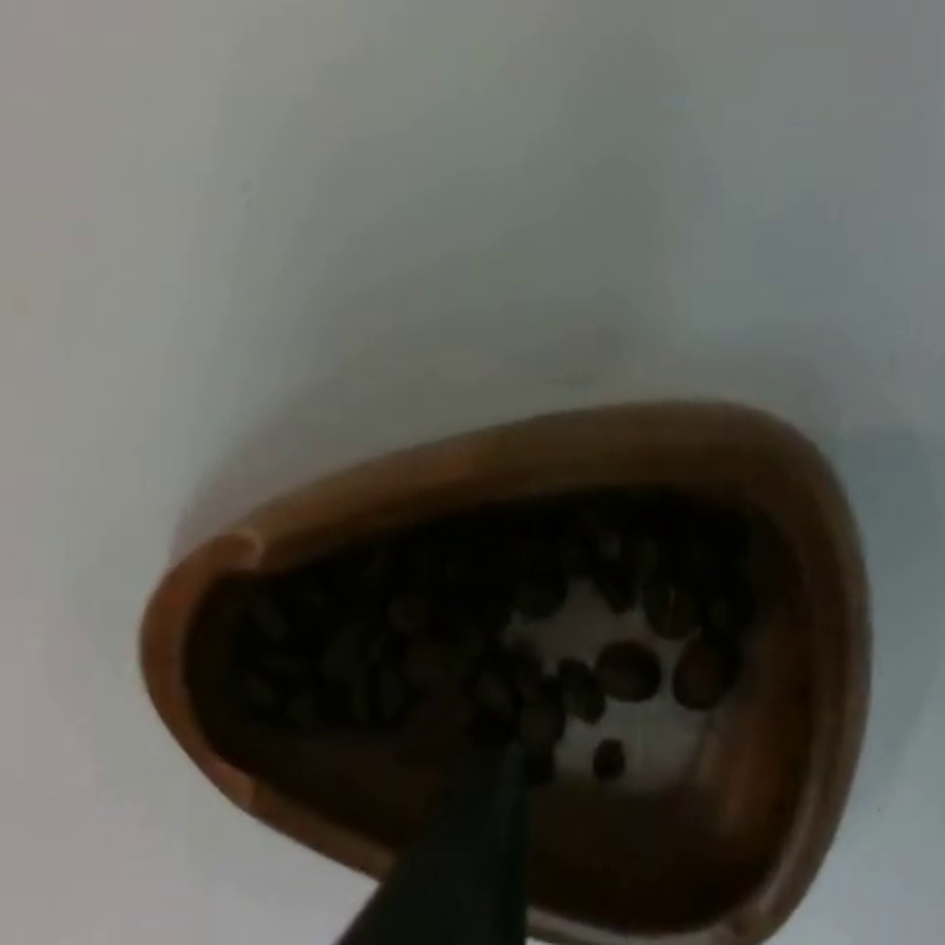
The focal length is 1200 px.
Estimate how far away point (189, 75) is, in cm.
16.8
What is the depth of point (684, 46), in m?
0.166
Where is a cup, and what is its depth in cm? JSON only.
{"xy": [770, 593], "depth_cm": 16.4}
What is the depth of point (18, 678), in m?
0.181
